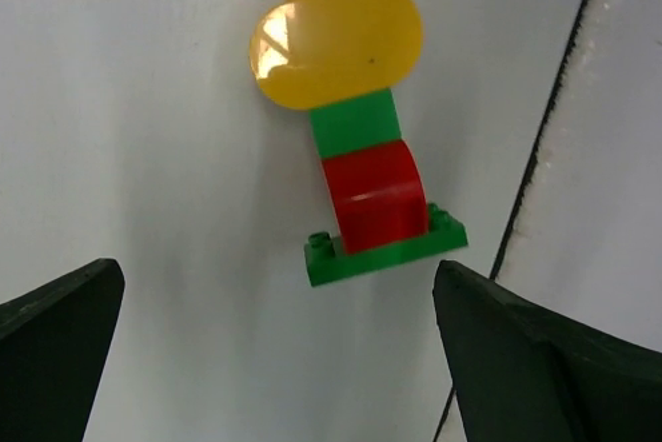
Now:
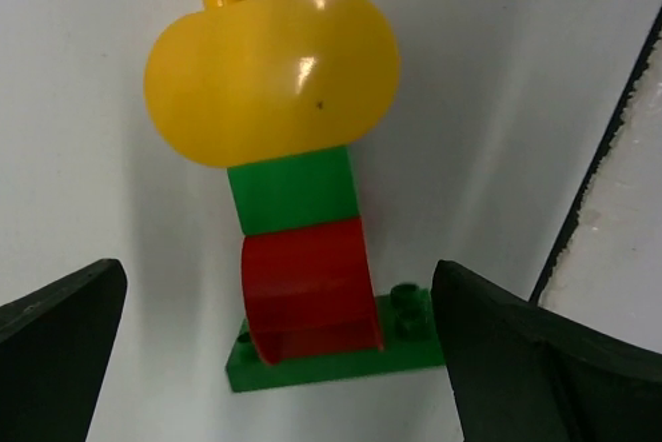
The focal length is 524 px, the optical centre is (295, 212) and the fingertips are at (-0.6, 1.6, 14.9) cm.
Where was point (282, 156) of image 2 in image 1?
[348, 98]
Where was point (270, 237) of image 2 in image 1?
[344, 157]
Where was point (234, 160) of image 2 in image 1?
[317, 103]
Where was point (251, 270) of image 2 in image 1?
[333, 177]
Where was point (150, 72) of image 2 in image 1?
[253, 46]
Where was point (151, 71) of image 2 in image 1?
[255, 44]
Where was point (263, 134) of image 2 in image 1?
[335, 82]
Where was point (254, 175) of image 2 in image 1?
[330, 113]
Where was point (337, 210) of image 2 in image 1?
[386, 135]
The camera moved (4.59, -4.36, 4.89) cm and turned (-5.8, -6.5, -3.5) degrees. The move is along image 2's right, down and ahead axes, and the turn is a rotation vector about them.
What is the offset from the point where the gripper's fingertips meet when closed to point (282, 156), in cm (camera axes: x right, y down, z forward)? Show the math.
Match in image 1: (348, 98)
Lens distortion: small
Without the rotation = (348, 98) rotated by (5.8, 6.5, 3.5) degrees = (420, 44)
Parallax in x = 420 - 282 = 138 px
Pixels from centre = 420 - 295 = 125 px
Depth = (focal length * move right - pixels from centre * move ahead) / parallax = (524 * 4.59 - 125 * 4.89) / 138 = (2405.16 - 611.25) / 138 = 1793.91 / 138 = 13.0 cm
Right of the camera = (x - centre x) * depth / focal length = (282 - 295) * 13.0 / 524 = -0.3 cm
Down from the camera = (y - centre y) * depth / focal length = (156 - 212) * 13.0 / 524 = -1.4 cm
Offset = (right, down, depth) - fingertips = (-0.3, -1.4, 13.0) - (-0.6, 1.6, 14.9) = (0.3, -3.0, -1.9) cm
Between the fingers? no
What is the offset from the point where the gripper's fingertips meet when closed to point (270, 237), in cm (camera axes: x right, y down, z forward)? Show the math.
Match in image 1: (344, 157)
Lens distortion: small
Without the rotation = (344, 157) rotated by (5.8, 6.5, 3.5) degrees = (411, 106)
Parallax in x = 411 - 270 = 141 px
Pixels from centre = 411 - 295 = 116 px
Depth = (focal length * move right - pixels from centre * move ahead) / parallax = (524 * 4.59 - 116 * 4.89) / 141 = (2405.16 - 567.24) / 141 = 1837.92 / 141 = 13.0 cm
Right of the camera = (x - centre x) * depth / focal length = (270 - 295) * 13.0 / 524 = -0.6 cm
Down from the camera = (y - centre y) * depth / focal length = (237 - 212) * 13.0 / 524 = 0.6 cm
Offset = (right, down, depth) - fingertips = (-0.6, 0.6, 13.0) - (-0.6, 1.6, 14.9) = (0.0, -1.0, -1.9) cm
Between the fingers? no
